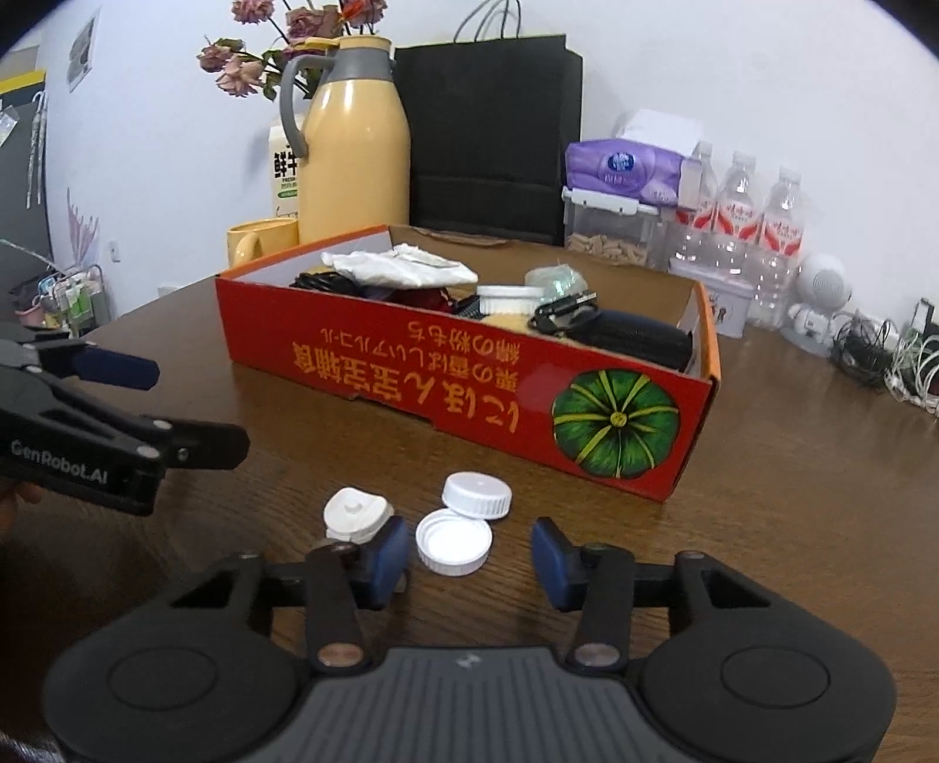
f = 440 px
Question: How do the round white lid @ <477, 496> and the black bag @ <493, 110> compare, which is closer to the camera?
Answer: Pretty sure it's the round white lid.

